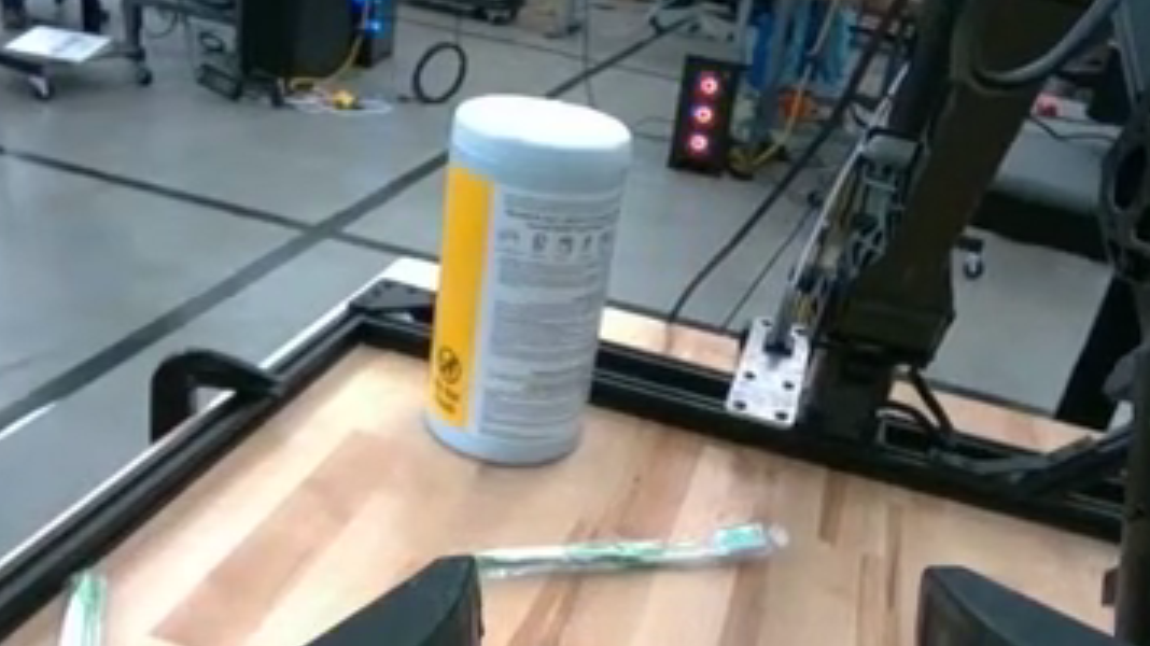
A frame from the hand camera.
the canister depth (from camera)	0.617 m.
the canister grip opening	0.105 m.
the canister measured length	0.224 m.
